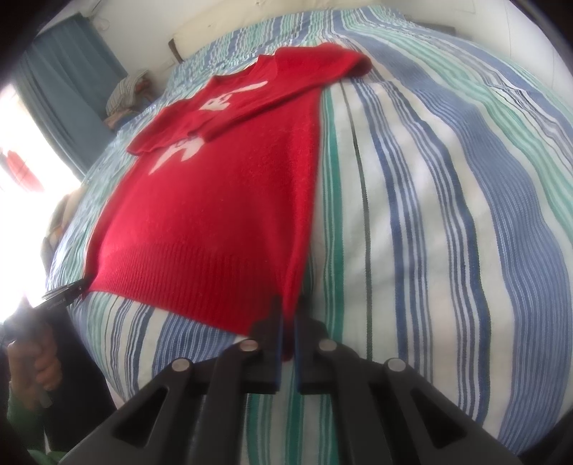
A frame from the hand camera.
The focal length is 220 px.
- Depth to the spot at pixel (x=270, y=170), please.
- About 146 millimetres
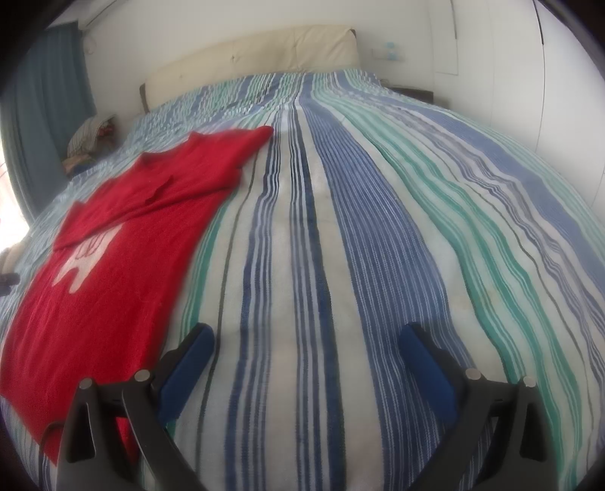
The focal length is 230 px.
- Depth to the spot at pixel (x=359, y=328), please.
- About 97 millimetres
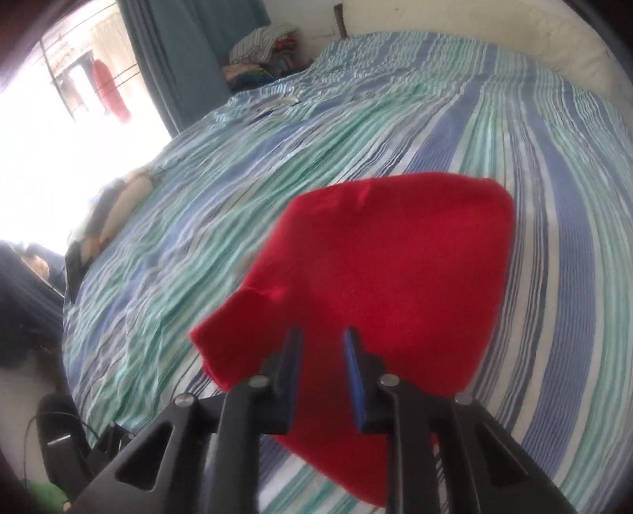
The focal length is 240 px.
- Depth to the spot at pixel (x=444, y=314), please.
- About 134 millimetres
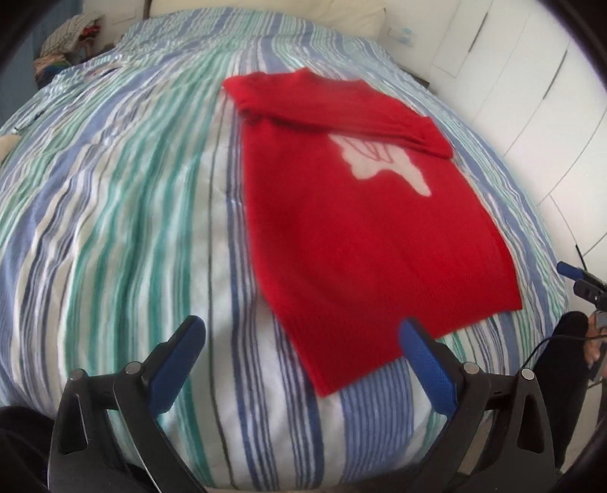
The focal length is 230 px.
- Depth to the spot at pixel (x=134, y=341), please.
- About 103 millimetres
